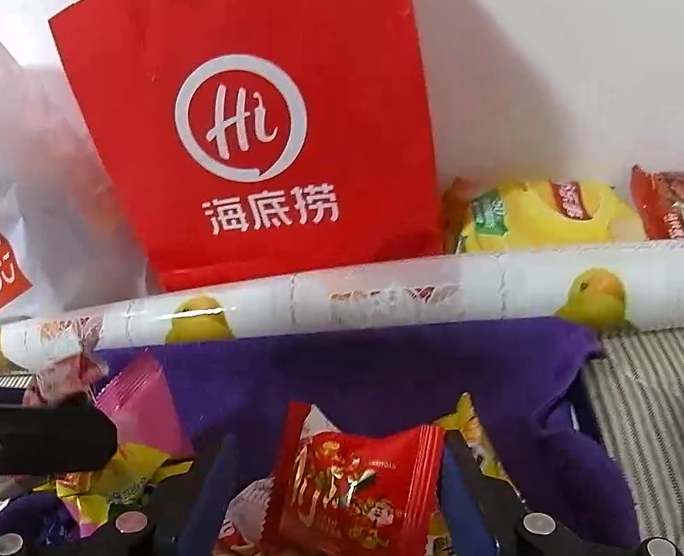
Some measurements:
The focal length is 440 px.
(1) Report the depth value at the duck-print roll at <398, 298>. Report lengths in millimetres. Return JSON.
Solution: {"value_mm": 247}
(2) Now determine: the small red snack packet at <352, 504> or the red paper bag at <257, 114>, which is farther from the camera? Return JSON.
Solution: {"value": "red paper bag"}
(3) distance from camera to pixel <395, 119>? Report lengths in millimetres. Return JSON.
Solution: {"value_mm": 242}
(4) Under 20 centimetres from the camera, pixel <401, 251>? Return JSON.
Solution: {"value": false}
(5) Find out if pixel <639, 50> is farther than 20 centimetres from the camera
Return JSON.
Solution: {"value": true}
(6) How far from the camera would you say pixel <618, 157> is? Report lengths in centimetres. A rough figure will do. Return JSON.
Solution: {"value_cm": 34}
